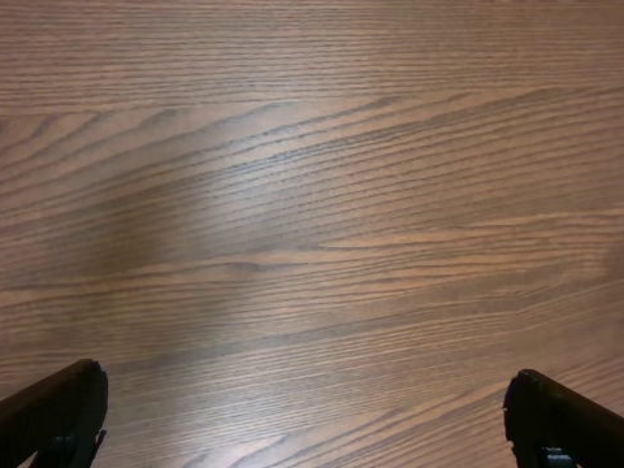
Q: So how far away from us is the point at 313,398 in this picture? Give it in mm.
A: 374 mm
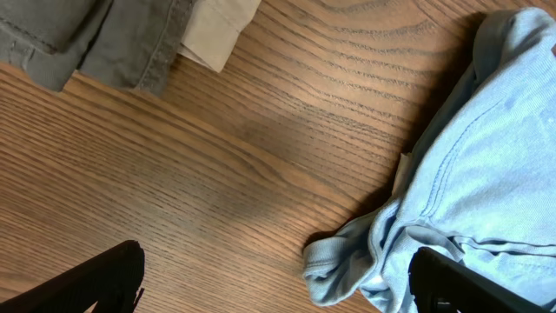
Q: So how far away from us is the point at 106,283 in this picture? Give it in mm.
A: 76 mm
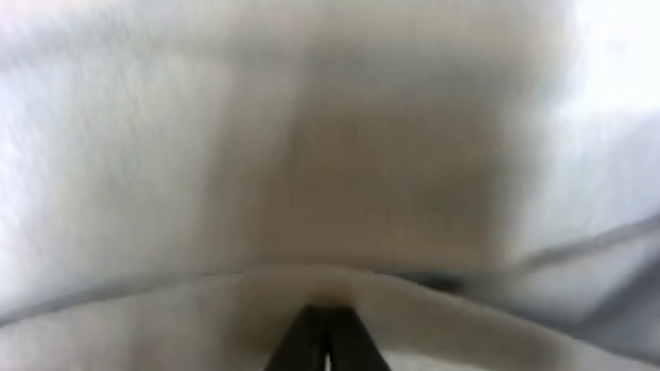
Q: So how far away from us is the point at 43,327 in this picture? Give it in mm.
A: 102 mm
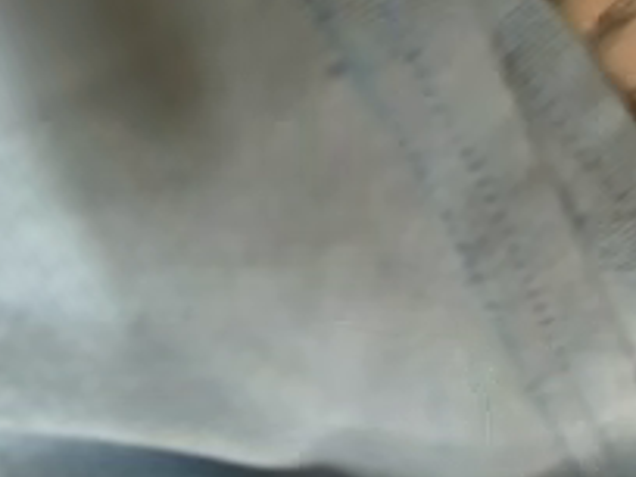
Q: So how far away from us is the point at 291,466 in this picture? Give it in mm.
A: 167 mm
